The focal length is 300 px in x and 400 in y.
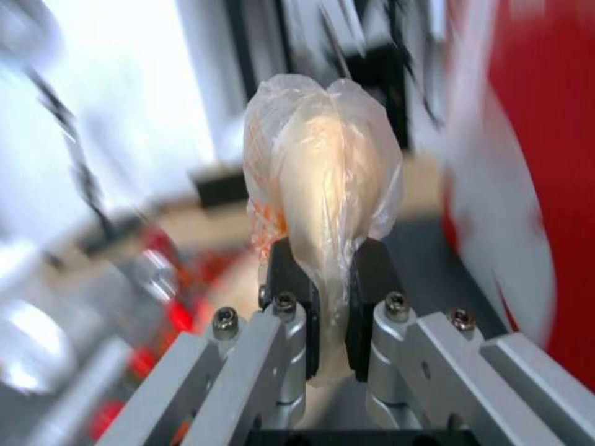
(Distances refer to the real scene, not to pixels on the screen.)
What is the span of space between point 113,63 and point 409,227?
2.520 ft

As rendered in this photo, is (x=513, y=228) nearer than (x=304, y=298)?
No

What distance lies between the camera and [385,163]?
0.420 ft

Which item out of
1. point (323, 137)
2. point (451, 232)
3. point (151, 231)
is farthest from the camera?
point (151, 231)

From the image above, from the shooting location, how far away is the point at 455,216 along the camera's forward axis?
0.295m

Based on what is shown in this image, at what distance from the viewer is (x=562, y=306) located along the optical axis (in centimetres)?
18.0

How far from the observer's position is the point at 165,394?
0.215 ft

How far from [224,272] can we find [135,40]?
1.899 ft

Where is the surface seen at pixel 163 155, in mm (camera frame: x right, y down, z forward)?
(-364, -137, 803)

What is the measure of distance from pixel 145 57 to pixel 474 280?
76.8 cm

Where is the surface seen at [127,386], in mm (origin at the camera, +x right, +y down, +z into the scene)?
(-164, 117, 286)

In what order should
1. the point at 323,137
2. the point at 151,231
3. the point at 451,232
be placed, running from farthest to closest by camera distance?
the point at 151,231 > the point at 451,232 > the point at 323,137

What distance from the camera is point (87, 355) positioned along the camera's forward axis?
33.6 centimetres

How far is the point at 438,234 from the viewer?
354 millimetres

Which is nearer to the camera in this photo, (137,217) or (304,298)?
(304,298)

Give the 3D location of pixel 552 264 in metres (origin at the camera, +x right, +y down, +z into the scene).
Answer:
(0.153, 0.018, 0.180)

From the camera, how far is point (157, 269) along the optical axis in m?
0.410

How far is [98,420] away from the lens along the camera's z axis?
0.879 feet

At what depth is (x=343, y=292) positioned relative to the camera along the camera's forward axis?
11.0 centimetres

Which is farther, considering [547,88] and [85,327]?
[85,327]

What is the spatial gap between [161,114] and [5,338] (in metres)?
0.496

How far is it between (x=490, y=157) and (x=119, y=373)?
364 millimetres

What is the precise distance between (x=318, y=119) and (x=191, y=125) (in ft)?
2.322
